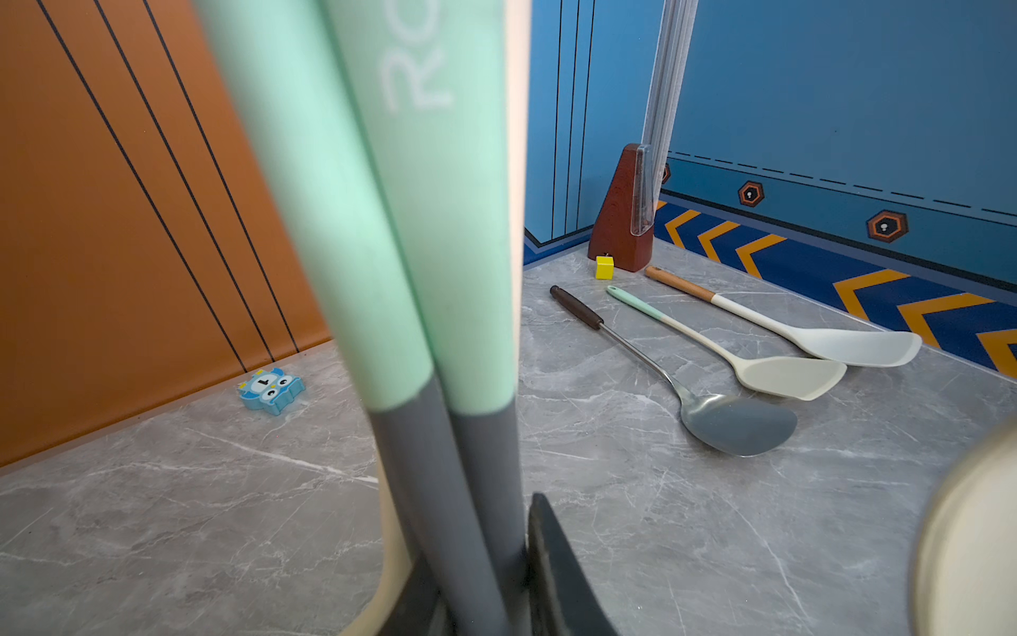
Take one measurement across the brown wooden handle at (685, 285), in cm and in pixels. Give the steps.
True size ≈ 11.8 cm
Edge pixels: (646, 269), (712, 297)
Size in the image = sqrt((712 - 646)^2 + (297 - 269)^2) = 72 px
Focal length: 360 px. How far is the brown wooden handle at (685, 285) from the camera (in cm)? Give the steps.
Distance = focal length * true size / size in the image = 360 * 11.8 / 72 = 59.0 cm
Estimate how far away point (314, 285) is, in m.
0.04
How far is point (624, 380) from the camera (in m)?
0.46
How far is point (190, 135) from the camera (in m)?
0.39
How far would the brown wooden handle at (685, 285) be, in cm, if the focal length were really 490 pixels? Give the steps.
Distance = focal length * true size / size in the image = 490 * 11.8 / 72 = 80.3 cm
